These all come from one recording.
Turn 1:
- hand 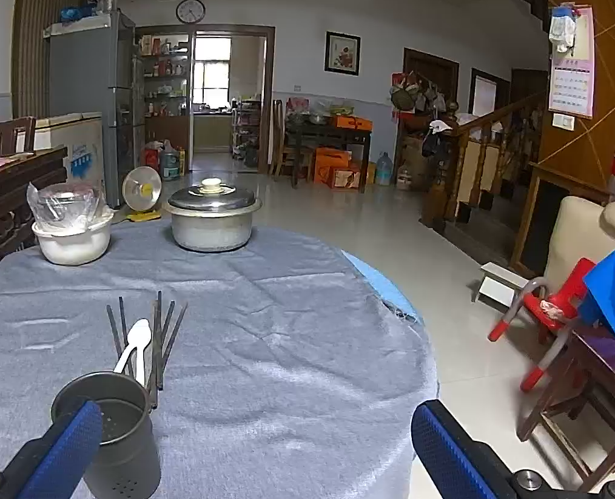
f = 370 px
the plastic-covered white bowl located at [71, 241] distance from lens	0.62 m.
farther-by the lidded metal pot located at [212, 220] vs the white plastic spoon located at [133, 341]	0.29 m.
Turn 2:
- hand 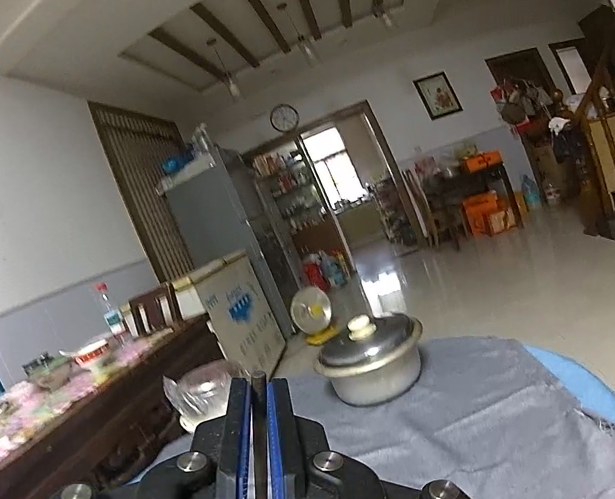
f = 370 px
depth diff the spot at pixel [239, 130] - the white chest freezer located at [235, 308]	2.53 m.
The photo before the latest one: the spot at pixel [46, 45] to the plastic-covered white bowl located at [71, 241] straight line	2.98 m.
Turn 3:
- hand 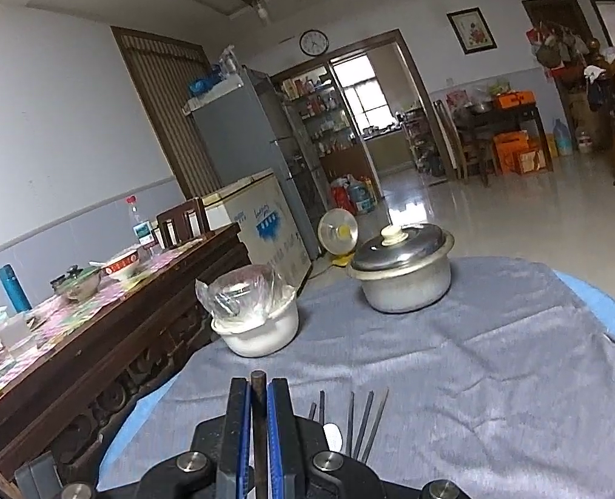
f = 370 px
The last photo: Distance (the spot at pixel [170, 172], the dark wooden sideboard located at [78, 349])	2.35 m.
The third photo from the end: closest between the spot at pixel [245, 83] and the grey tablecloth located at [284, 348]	The grey tablecloth located at [284, 348].
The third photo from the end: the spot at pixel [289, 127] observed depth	4.48 m.
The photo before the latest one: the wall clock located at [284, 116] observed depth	4.74 m.
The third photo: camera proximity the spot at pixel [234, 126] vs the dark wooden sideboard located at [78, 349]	The dark wooden sideboard located at [78, 349].
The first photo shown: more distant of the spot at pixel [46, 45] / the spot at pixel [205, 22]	The spot at pixel [205, 22].
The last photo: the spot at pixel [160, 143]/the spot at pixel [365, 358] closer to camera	The spot at pixel [365, 358].
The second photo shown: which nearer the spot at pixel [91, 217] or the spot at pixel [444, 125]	The spot at pixel [91, 217].
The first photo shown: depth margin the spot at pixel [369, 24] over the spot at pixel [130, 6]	0.77 m.
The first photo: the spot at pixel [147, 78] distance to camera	4.20 m.
